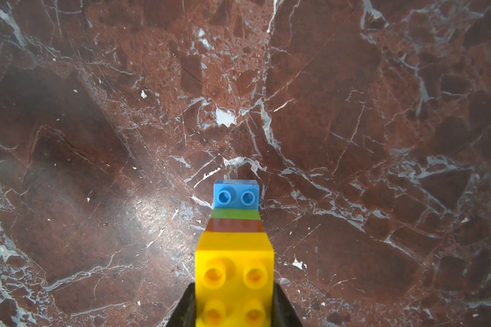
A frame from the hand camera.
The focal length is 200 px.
Need to align with the yellow brick located at <232, 254>: what's my horizontal and vertical correction? Use millimetres. Return JSON. Use signs: + is left and up.
=> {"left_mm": 0, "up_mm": 27}
Estimate the camera's range to the yellow brick located at <232, 254>. Use millimetres. Return JSON.
=> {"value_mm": 80}
